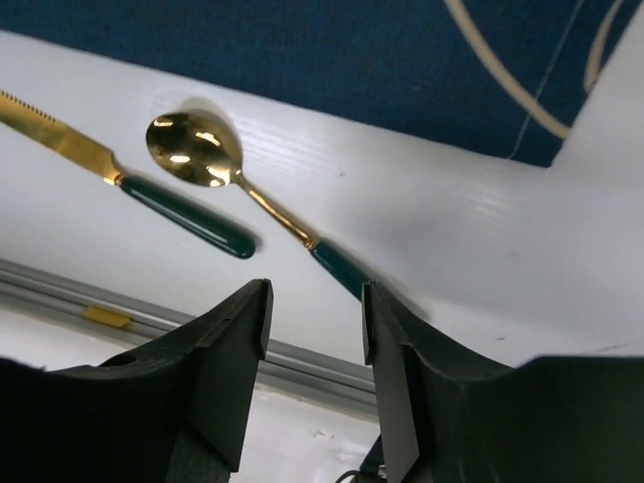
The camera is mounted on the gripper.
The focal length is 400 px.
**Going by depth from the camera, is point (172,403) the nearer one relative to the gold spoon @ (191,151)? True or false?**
True

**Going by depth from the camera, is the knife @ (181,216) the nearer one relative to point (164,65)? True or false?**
False

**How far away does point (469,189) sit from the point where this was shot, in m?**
Close to 0.190 meters.

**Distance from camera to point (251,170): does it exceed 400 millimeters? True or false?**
False

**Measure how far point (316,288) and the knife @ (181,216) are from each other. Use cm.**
Approximately 8.9 centimeters.

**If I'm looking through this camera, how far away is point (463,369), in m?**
I'd estimate 0.068 meters.

